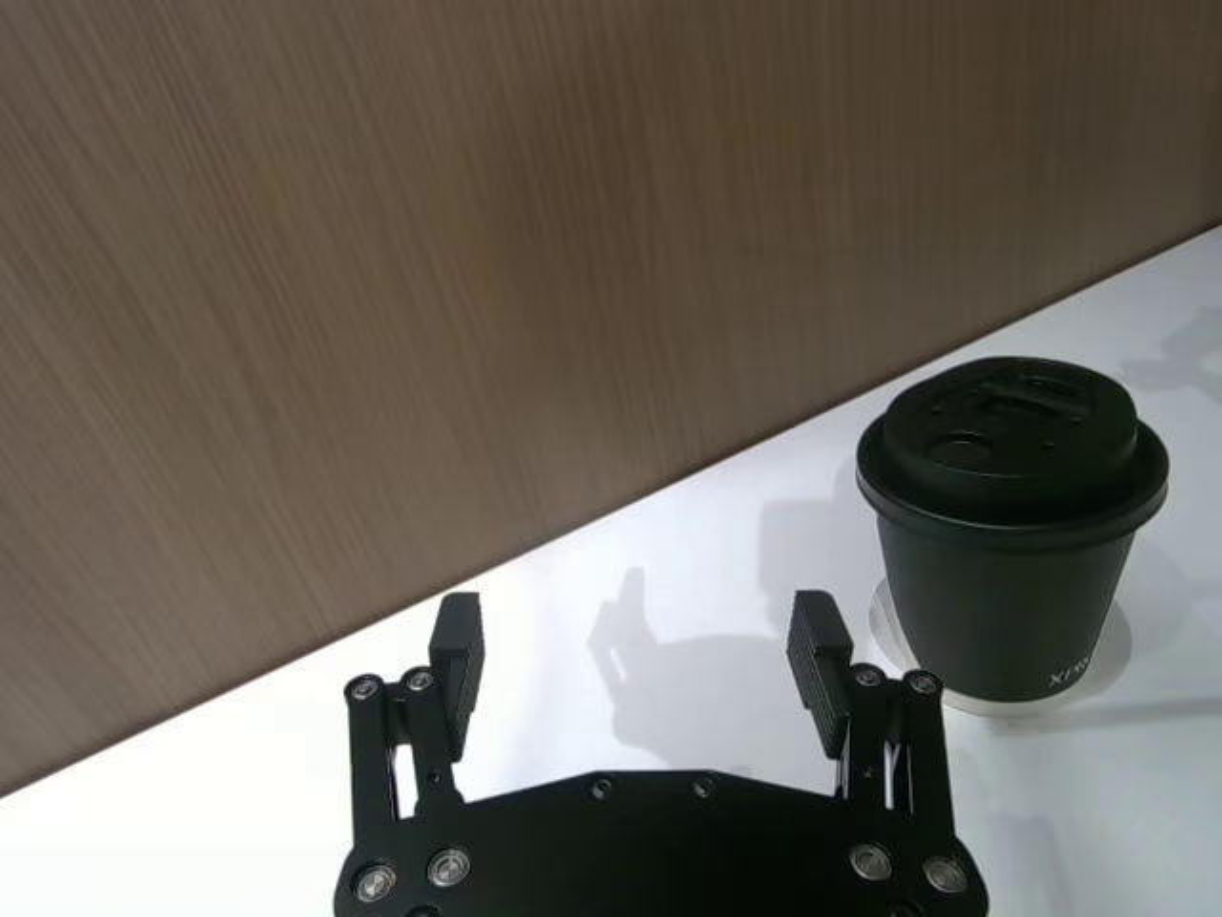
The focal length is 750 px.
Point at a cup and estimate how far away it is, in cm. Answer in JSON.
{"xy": [1012, 472], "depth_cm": 20.5}
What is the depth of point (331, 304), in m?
0.322
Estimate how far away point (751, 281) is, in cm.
42.0
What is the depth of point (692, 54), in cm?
35.3
